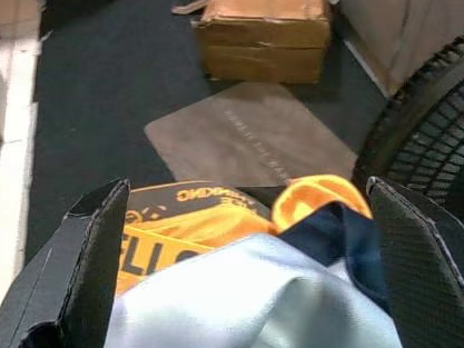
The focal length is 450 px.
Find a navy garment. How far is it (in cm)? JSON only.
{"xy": [335, 232], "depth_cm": 19.5}
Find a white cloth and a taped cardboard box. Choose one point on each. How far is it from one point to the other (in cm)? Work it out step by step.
White cloth: pixel (246, 322), depth ≈ 13.7 cm
Taped cardboard box: pixel (263, 30), depth ≈ 95.9 cm
Difference across the image ≈ 31.7 cm
Depth difference = 95.9 − 13.7 = 82.2 cm
Total distance = √(difference across the image² + depth difference²) = √(31.7² + 82.2²) = 88.1 cm
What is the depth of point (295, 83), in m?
1.05
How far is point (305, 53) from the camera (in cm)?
98.1
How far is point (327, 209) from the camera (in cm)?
20.4
